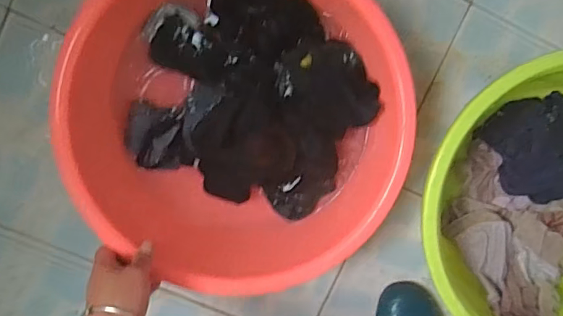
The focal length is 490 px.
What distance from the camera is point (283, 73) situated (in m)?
0.555

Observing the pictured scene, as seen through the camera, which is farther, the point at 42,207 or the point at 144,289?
the point at 42,207

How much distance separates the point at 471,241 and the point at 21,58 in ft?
1.955

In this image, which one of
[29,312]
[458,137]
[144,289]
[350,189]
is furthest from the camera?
[29,312]

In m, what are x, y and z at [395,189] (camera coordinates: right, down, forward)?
(0.121, 0.033, 0.514)

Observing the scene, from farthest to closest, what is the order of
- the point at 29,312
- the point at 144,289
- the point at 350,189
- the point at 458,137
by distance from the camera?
the point at 29,312, the point at 350,189, the point at 458,137, the point at 144,289

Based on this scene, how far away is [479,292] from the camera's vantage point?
604 millimetres

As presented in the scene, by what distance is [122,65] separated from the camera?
543mm

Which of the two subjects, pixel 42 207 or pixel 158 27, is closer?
pixel 158 27

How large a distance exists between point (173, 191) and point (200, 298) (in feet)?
0.504

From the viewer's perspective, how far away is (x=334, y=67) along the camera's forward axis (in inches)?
20.76

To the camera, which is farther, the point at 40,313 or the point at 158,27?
the point at 40,313

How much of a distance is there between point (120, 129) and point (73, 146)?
67mm

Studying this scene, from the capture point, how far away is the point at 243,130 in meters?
0.548

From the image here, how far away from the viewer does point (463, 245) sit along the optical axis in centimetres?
62.3

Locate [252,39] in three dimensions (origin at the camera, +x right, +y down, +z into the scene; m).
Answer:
(-0.031, -0.132, 0.544)

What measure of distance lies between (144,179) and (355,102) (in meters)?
0.258

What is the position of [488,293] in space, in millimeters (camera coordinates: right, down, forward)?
(254, 166, 594)

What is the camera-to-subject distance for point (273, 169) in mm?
546

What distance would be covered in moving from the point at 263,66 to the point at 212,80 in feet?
0.206

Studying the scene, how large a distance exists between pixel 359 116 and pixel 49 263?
0.434 meters

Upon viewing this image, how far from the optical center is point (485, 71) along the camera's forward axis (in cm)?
60.2

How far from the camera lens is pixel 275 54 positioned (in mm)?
549
